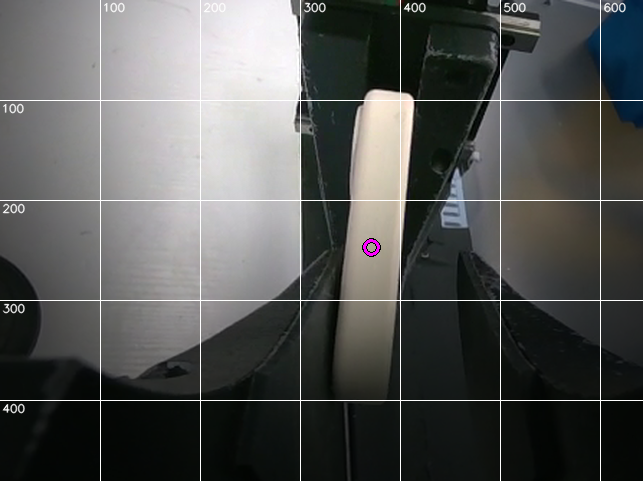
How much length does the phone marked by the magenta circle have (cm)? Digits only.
7.1
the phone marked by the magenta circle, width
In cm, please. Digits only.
1.3
